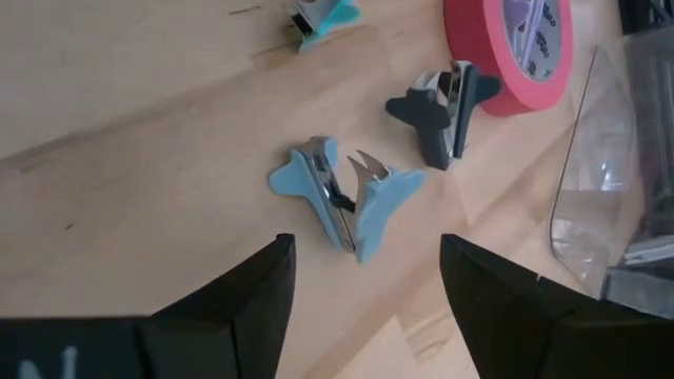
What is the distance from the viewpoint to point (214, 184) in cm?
12.5

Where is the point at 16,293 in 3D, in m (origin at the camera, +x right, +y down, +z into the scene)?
(-0.090, 0.028, 0.094)

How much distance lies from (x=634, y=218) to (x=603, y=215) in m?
0.107

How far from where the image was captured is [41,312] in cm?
9.8

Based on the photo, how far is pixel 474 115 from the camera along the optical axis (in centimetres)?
21.9

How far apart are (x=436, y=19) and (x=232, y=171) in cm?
14.8

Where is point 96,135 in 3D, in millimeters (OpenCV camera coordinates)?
(-75, -18, 104)

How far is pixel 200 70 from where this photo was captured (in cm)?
12.1

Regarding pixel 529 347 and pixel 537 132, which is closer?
pixel 529 347

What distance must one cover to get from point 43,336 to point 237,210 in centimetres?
9.7

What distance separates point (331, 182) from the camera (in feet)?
0.462

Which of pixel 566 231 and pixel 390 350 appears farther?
pixel 566 231

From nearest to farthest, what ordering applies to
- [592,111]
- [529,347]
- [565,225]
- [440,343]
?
1. [529,347]
2. [440,343]
3. [565,225]
4. [592,111]

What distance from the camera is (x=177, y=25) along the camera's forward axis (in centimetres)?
11.6

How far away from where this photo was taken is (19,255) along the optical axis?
0.310 ft

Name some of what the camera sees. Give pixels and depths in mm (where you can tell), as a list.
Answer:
- dark staple remover [442,105]
- light-blue staple remover [345,197]: 145 mm
- red-pink tape [507,55]: 195 mm

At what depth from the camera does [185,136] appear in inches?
4.67
